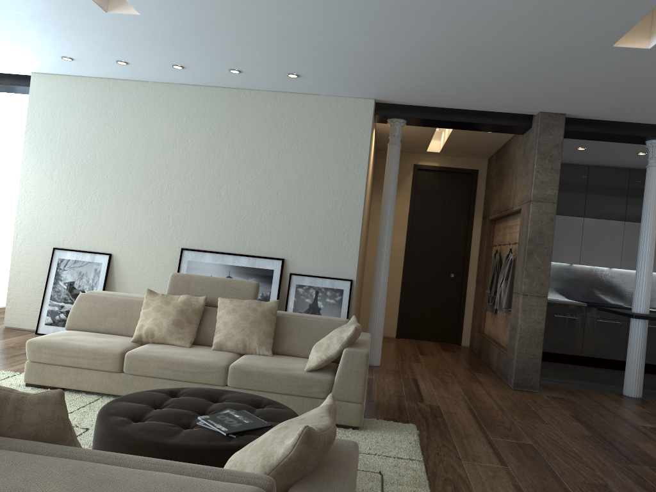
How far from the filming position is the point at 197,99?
6.45m

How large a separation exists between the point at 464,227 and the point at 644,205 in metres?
3.02

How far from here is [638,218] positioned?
28.1 ft

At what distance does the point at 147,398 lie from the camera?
10.2ft

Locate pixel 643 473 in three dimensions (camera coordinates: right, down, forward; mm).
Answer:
(2120, 1526, 3817)

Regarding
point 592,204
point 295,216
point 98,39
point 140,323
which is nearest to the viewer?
point 140,323

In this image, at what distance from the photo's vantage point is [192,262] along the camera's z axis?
6377mm

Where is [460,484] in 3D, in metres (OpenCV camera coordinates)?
(0.77, 1.38, 3.29)

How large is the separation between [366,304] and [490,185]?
268 cm

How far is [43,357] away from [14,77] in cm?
434

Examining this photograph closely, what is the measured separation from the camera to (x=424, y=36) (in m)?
4.41

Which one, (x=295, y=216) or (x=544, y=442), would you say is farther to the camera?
(x=295, y=216)

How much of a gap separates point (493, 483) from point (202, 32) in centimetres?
407

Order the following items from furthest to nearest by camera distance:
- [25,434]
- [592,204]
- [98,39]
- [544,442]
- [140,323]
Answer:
[592,204]
[98,39]
[140,323]
[544,442]
[25,434]

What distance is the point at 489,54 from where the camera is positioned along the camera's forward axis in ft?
15.2

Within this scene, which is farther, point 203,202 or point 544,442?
point 203,202

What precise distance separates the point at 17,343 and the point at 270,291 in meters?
2.64

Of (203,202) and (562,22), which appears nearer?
(562,22)

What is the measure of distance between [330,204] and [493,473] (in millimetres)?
3482

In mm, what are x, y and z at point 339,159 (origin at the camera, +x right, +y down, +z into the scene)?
(124, -962, 6293)

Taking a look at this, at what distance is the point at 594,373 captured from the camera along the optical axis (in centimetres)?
771

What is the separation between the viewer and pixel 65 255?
6.53 meters

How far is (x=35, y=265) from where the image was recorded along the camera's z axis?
6.59 m
